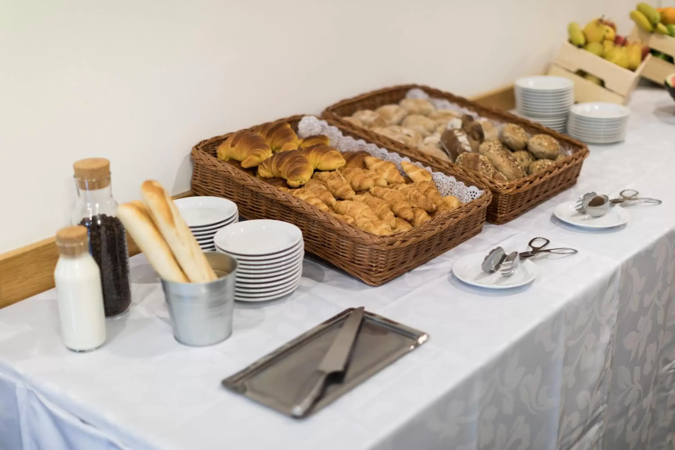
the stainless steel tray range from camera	6.1 feet
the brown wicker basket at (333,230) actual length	1.9 feet
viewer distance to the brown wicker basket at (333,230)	6.8 feet
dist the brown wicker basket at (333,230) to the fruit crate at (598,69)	4.5 feet
